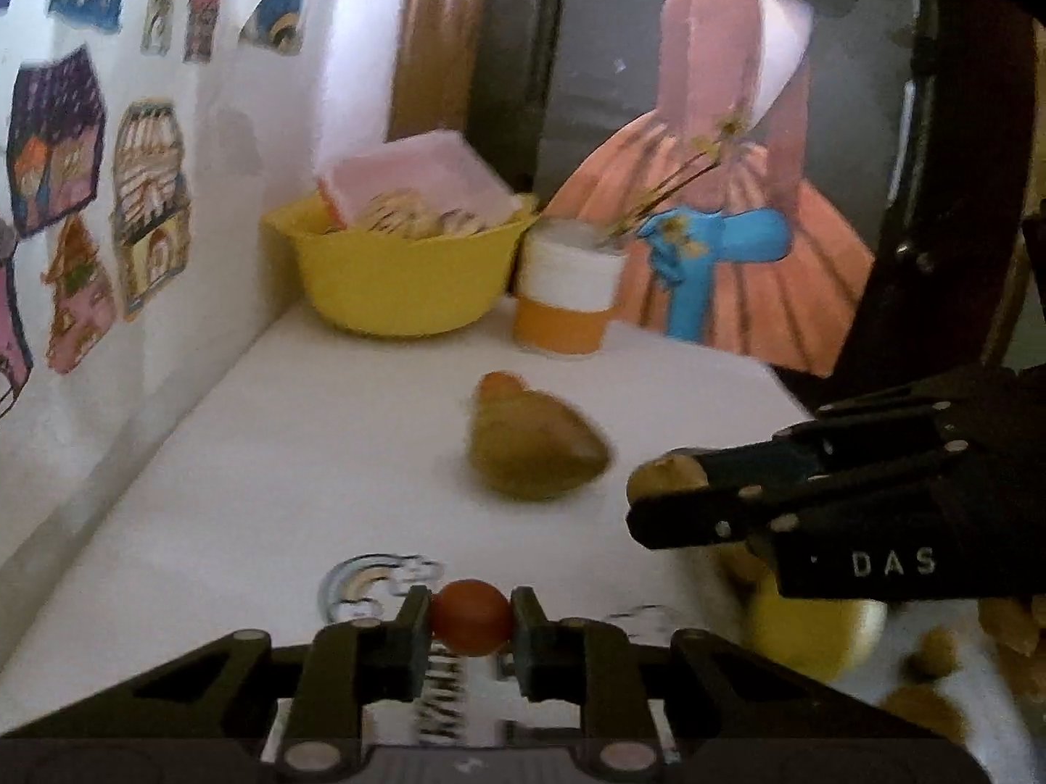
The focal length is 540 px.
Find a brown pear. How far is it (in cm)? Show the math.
Pixel: (532, 449)
Edges: (468, 458), (598, 433)
Apparent size = sqrt((598 - 468)^2 + (458 - 433)^2) = 132 px
Real size ≈ 6.5 cm
Distance = focal length * real size / apparent size = 540 * 6.5 / 132 = 26.6 cm
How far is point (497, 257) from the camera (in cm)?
37.6
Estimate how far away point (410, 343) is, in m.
0.413
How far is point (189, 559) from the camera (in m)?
0.203
